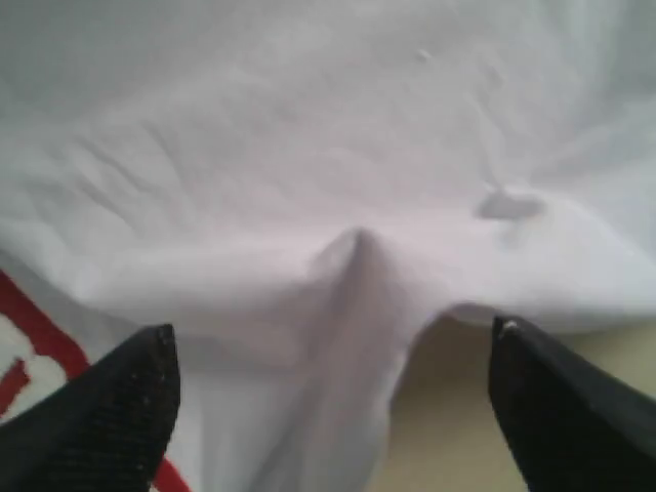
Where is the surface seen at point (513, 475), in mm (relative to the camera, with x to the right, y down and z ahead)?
(68, 92, 185)

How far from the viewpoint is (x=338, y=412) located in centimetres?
18.8

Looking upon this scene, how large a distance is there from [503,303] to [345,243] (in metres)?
0.059

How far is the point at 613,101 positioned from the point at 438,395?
118 mm

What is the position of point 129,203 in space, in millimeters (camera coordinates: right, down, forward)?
(-77, -8, 200)

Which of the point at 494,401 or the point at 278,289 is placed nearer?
the point at 494,401

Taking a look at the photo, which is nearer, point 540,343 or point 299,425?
point 540,343

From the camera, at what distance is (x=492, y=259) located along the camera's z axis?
0.178 m

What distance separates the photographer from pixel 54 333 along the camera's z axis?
20.8 cm

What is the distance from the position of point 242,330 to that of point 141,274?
0.046m

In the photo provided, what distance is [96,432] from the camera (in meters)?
0.083

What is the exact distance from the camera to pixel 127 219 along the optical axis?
200 millimetres

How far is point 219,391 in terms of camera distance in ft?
0.654

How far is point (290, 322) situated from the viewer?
191 millimetres

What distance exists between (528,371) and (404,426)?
0.101m

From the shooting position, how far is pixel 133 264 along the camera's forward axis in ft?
0.657

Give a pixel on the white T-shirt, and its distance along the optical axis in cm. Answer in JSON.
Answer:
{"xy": [309, 134], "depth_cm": 18.7}

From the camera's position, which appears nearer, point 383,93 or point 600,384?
point 600,384
